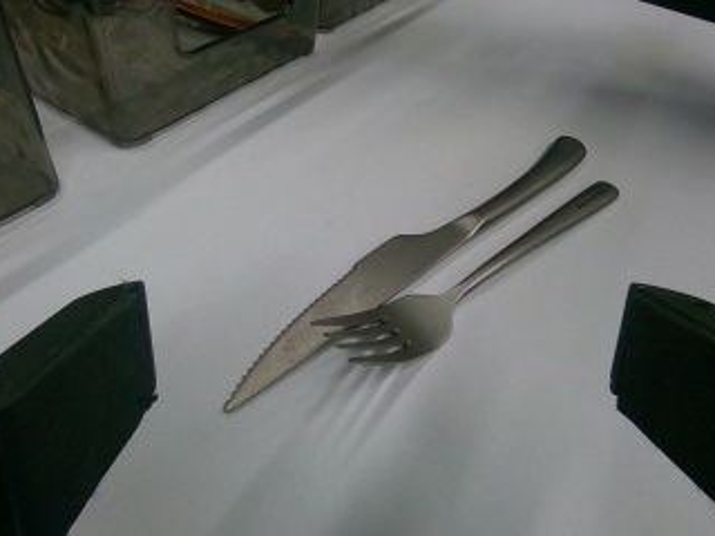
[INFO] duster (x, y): Can't see any duster
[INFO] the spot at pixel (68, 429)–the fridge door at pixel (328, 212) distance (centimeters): Can't see any fridge door
[INFO] can see the fork: Yes
